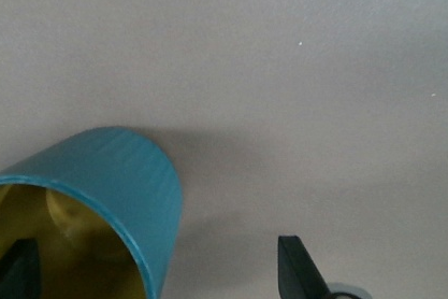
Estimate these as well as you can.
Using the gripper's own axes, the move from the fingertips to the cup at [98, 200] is 16 millimetres to the left, 32 millimetres up and 34 millimetres back.
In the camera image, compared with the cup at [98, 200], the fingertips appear lower.
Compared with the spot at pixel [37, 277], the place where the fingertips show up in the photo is higher.
